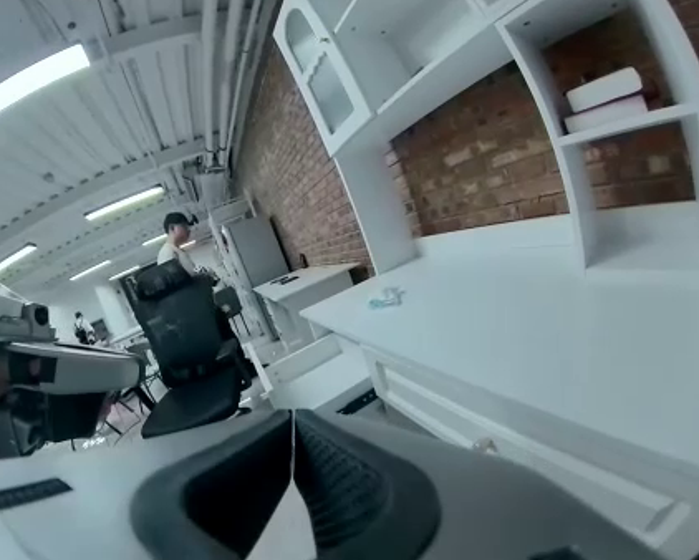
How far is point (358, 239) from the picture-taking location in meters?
1.609

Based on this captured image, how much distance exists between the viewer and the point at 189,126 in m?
2.485

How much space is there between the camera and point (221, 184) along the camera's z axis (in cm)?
386.7

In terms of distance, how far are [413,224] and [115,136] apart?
320.5cm

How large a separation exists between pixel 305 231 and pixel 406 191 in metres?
1.324

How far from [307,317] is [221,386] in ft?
2.262

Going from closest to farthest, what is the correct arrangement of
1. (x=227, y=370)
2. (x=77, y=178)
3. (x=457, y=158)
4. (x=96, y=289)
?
(x=457, y=158)
(x=227, y=370)
(x=77, y=178)
(x=96, y=289)

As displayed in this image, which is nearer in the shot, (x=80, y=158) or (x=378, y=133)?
(x=378, y=133)

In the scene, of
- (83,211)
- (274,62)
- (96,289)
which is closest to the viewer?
(274,62)

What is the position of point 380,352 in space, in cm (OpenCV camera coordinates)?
(6.1, 13.7, 47.4)

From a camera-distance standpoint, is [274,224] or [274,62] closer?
[274,62]

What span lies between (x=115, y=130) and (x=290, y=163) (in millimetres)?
2085

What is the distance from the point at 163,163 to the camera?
8.473 ft

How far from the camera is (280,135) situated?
6.138 ft

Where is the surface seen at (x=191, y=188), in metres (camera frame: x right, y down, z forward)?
(-2.656, -1.634, 3.591)

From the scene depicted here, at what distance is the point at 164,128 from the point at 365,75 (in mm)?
2981

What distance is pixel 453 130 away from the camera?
80.9cm

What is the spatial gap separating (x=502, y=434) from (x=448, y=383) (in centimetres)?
9.9

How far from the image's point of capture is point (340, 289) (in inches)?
62.52

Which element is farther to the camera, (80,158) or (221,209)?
(221,209)

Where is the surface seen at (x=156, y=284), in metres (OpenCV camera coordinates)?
(-1.095, 0.020, 1.158)

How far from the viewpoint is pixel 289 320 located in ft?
5.646

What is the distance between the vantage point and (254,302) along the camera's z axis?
2.829m
